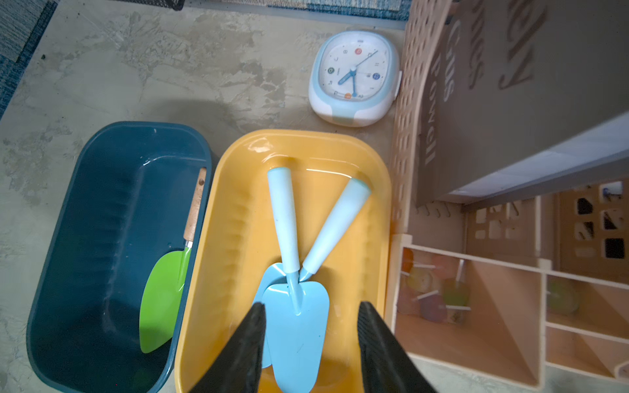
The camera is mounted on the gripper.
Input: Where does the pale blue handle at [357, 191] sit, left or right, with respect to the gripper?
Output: right
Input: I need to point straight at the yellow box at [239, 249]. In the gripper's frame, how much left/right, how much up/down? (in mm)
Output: left by 84, down by 79
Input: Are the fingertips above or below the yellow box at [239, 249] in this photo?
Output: below
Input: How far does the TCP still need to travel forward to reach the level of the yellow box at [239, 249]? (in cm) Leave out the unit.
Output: 14.0
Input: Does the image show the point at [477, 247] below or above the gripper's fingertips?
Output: above
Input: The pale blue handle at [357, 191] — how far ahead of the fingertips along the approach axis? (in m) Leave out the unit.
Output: 0.136
